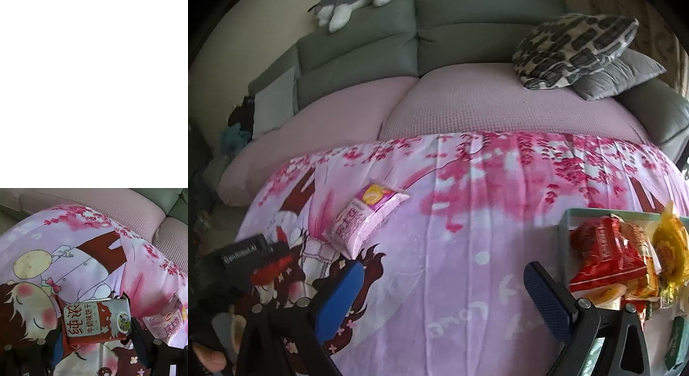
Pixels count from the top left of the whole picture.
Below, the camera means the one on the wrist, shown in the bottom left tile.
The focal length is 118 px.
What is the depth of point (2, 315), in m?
0.13
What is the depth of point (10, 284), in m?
0.15
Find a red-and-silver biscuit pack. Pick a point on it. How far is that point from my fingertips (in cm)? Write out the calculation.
Where the fingertips would meet: at (97, 319), depth: about 13.1 cm
Red-and-silver biscuit pack: at (96, 320), depth: about 9.7 cm
Forward = object depth - fingertip depth = 9.7 - 13.1 = -3.4 cm
Right of the fingertips: about -0.1 cm
Down from the fingertips: about -0.8 cm
Total distance = sqrt(forward^2 + right^2 + down^2) = sqrt((-3.4)^2 + (-0.1)^2 + (-0.8)^2) = 3.5 cm
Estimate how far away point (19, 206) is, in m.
0.49
